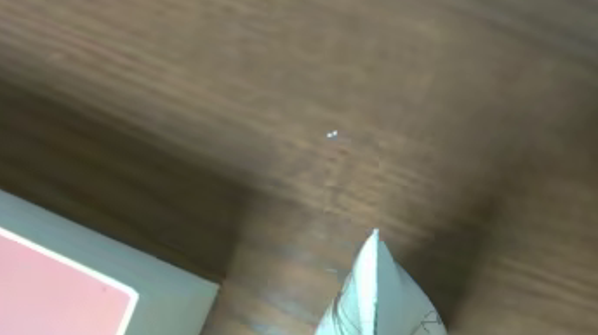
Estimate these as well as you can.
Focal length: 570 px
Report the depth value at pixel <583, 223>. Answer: 10.1 in
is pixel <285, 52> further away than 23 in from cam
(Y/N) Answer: N
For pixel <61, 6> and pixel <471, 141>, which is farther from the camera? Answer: Pixel <61, 6>
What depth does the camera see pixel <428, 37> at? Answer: 11.2 in
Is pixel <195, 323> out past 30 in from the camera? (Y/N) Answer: N
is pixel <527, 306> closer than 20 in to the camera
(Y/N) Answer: Y
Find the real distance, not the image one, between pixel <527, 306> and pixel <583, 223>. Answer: 1.9 in
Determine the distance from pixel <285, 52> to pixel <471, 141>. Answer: 4.1 in
